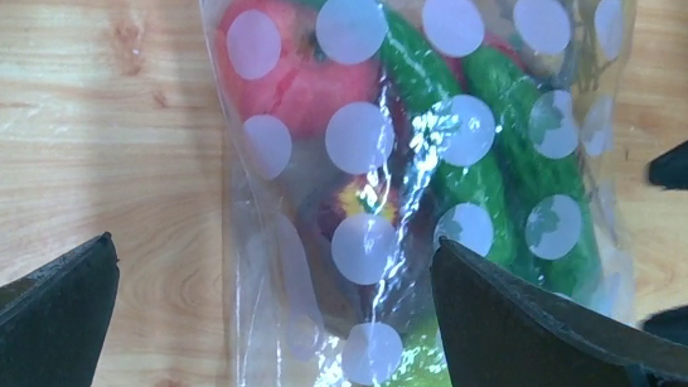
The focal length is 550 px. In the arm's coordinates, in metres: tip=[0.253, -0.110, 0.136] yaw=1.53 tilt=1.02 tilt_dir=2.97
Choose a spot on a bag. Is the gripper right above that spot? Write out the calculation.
Bag: at (420, 52)
Going straight down, the gripper lands at: (219, 249)
Offset right in the image ≈ 0.060 m
Offset up in the image ≈ 0.073 m
Image right, in the arm's axes = (cos(yaw), sin(yaw)) = (cos(1.53), sin(1.53)) = (0.041, 0.999)
Image up, in the arm's axes = (-sin(yaw), cos(yaw)) = (-0.999, 0.041)
Move = offset right × image right + offset up × image up = 0.060 × (0.041, 0.999) + 0.073 × (-0.999, 0.041) = (-0.070, 0.063) m
Target = tip + move = (0.253, -0.110) + (-0.070, 0.063) = (0.183, -0.047) m
Length of the move = √((-0.070)² + 0.063²) = 0.094 m
Lined up (within 0.02 m)? 0.094 ≥ 0.02, so no
